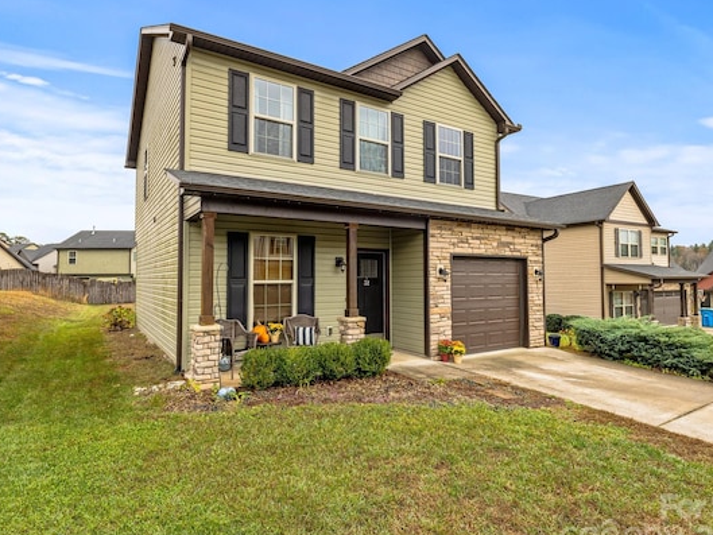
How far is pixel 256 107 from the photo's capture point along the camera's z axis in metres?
8.43

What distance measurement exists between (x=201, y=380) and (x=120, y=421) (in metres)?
1.36

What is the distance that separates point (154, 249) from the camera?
10.7 m

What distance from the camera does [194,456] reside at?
13.5ft

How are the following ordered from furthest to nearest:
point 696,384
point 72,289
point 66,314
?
point 72,289 > point 66,314 > point 696,384

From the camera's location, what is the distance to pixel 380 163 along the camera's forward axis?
10000 mm

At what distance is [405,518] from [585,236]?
1908 cm

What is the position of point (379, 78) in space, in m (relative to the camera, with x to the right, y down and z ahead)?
(0.59, -4.84, 10.44)

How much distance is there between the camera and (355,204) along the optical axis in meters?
7.80

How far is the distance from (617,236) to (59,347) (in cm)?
2140

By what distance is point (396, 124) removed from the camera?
10.1 meters

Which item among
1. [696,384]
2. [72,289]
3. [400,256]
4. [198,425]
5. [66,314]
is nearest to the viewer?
[198,425]

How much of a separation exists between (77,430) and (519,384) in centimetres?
637

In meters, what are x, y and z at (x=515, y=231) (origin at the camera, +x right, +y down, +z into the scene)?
(4.11, -0.95, 10.61)

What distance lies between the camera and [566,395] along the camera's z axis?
654 centimetres

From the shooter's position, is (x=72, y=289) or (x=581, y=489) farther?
(x=72, y=289)

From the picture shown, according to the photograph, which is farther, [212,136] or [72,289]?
[72,289]

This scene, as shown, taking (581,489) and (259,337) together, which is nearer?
(581,489)

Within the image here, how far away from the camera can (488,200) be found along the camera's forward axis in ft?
38.2

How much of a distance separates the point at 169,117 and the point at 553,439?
9030 millimetres

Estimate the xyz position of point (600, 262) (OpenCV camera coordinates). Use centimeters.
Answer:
(1080, -26, 1814)

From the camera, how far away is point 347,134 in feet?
31.2

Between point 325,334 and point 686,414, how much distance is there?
20.7 feet
